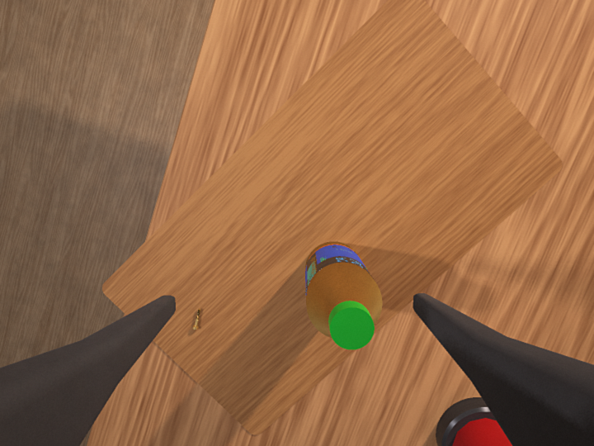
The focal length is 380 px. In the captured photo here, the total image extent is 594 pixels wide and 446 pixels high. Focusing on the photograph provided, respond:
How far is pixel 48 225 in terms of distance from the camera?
1108 millimetres

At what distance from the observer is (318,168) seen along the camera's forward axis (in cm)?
39.5

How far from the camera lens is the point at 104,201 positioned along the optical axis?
1.10 metres

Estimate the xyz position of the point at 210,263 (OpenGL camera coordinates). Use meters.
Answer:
(-0.094, -0.044, -0.410)

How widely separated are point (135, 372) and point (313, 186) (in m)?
0.29

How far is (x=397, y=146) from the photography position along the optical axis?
39.1 cm

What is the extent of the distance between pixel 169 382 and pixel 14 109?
1038mm

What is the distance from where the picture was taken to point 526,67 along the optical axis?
1.245ft

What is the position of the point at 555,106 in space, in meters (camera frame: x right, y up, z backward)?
(0.264, 0.118, -0.384)

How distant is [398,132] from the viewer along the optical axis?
0.39 meters

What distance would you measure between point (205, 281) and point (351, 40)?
0.29 metres

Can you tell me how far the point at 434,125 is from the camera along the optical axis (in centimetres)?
38.7

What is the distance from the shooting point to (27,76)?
105.1cm

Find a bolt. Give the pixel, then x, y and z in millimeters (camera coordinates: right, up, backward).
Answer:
(196, 320), at (-110, -108, -415)

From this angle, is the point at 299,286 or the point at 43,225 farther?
the point at 43,225

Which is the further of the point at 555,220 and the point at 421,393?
the point at 421,393

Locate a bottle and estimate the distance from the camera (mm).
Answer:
[341,295], 274 mm

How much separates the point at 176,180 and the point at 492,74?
0.34 metres

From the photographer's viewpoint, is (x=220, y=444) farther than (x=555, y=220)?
Yes
